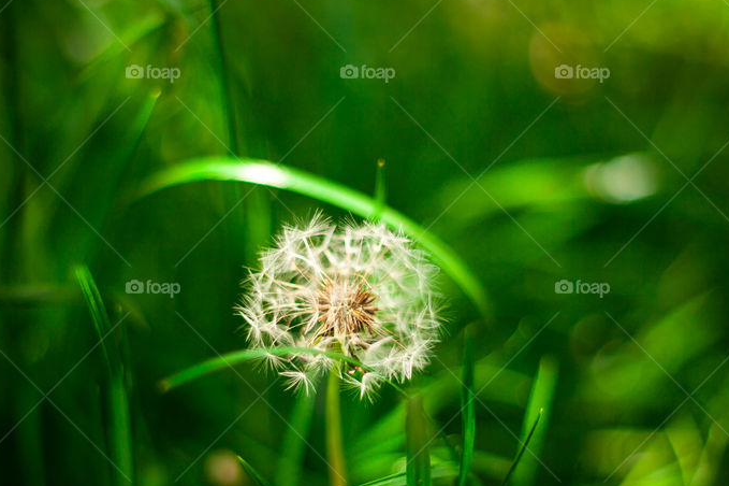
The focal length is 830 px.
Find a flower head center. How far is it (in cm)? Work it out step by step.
Position in the image: (346, 309)
Edges: (317, 294), (377, 325)
Apparent size = sqrt((377 - 317)^2 + (325 - 294)^2) = 68 px
Physical size ≈ 1.4 cm
Distance from the camera = focal length * physical size / apparent size = 830 * 1.4 / 68 = 17.1 cm
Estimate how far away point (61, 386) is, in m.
0.190
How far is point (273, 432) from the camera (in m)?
0.215
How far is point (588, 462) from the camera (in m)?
0.215
